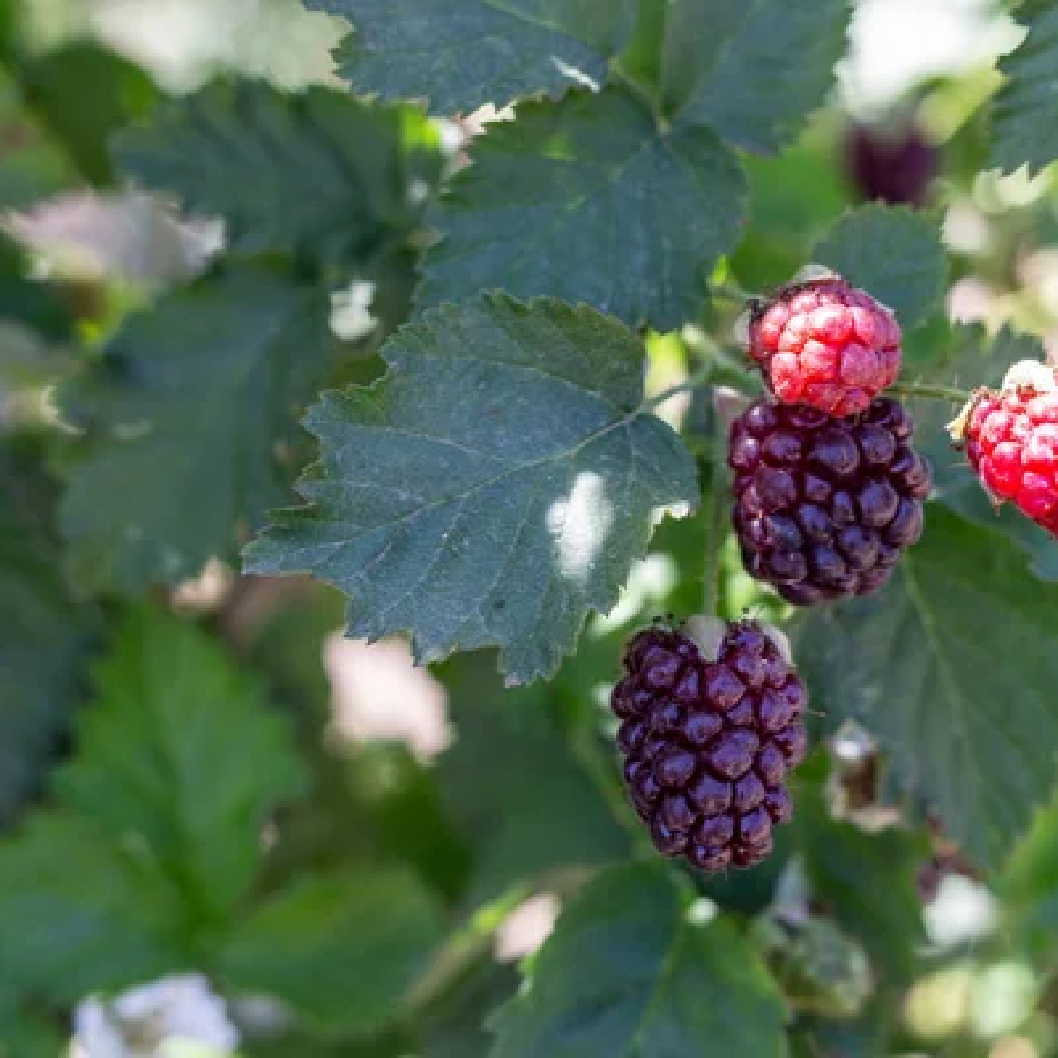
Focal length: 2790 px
The dark purple blackberry @ column 710, row 739 and the green leaf @ column 485, row 482: distance, in mm? No need to be exact.
about 39 millimeters
camera to the dark purple blackberry @ column 710, row 739 distance pls
Answer in mm. No need to be exact.
about 320 millimeters
Can you tell me whether pixel column 427, row 162 or pixel column 815, row 345 is closer to the camera?
pixel column 815, row 345
Camera distance of the green leaf @ column 485, row 482, in mm? No need to be exact.
about 319 millimeters
